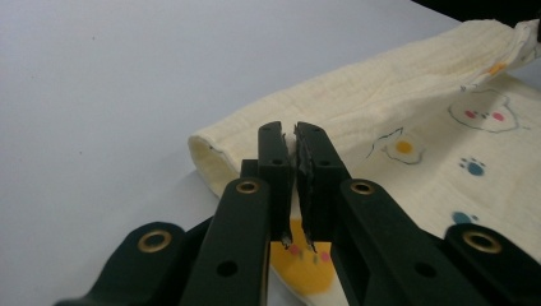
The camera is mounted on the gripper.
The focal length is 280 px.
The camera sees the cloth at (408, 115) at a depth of 164 millimeters.
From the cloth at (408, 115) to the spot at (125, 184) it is 166 millimeters.
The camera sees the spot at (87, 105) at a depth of 181 millimeters.
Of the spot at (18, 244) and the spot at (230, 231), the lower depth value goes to the spot at (230, 231).
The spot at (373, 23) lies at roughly 305 millimeters from the camera.
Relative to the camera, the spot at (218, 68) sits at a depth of 223 millimeters.
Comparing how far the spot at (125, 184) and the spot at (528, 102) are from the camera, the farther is the spot at (528, 102).
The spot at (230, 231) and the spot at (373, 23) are 318 millimeters apart.
